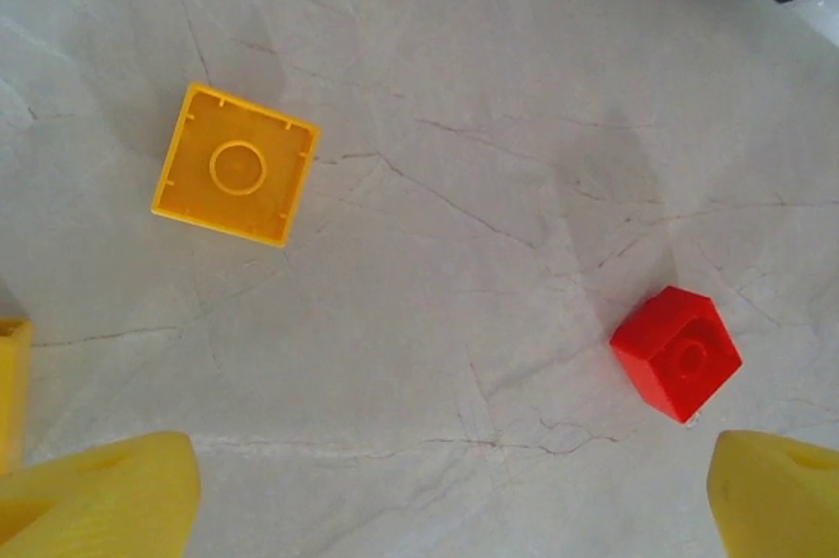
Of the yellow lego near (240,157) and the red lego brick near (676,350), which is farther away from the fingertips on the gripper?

the red lego brick

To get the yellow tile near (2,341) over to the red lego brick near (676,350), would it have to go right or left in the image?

right

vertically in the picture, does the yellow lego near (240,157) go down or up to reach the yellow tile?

down

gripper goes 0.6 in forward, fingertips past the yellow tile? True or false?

false

